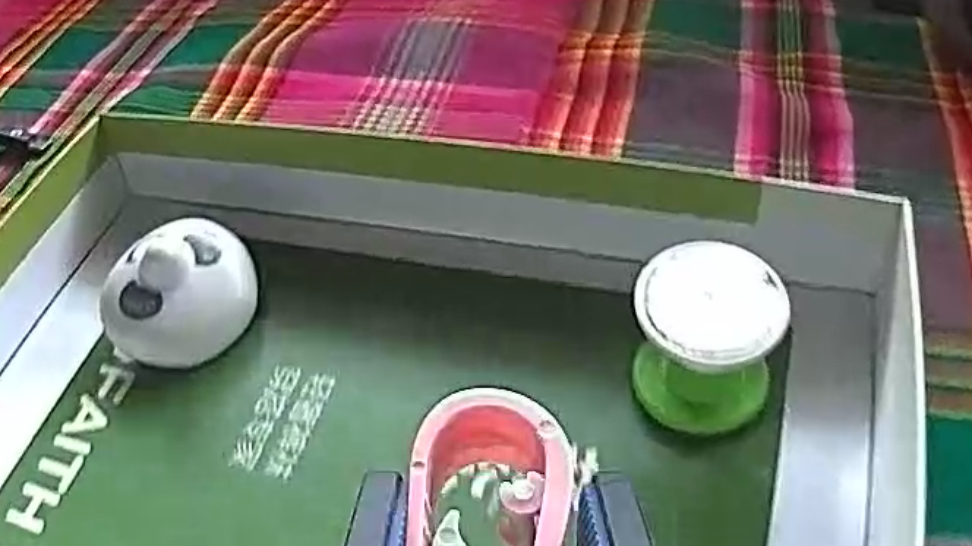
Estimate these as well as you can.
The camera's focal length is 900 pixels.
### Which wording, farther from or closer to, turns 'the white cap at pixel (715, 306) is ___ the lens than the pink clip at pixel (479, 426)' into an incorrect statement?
closer to

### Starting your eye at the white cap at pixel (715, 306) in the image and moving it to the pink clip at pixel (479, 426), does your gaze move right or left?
left

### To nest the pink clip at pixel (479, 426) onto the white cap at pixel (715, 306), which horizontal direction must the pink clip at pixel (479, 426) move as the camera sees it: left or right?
right

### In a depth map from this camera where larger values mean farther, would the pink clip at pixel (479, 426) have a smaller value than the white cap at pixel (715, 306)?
yes

